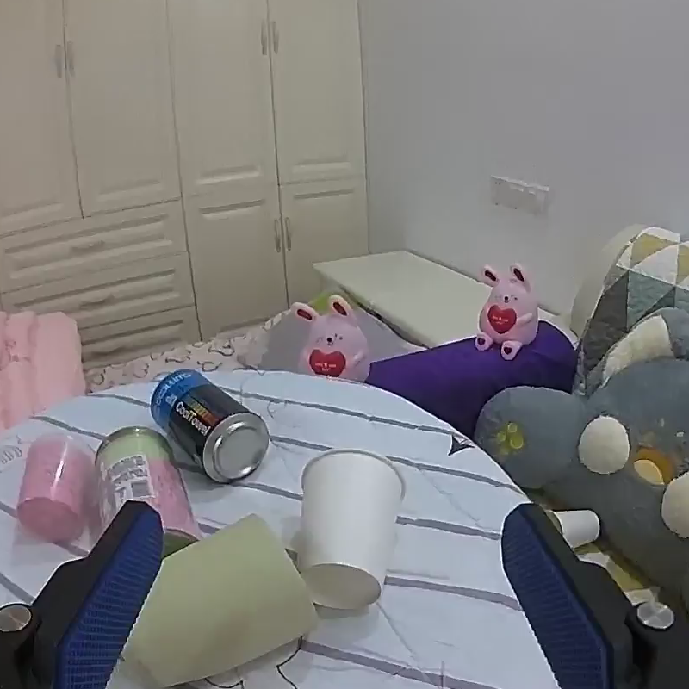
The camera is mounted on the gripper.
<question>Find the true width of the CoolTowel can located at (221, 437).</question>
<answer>5.8 centimeters</answer>
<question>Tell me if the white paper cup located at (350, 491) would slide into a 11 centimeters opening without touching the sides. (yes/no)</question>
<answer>Yes</answer>
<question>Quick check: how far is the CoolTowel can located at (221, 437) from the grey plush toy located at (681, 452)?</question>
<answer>61.7 centimeters</answer>
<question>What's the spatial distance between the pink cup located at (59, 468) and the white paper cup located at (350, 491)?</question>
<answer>22.7 centimeters</answer>
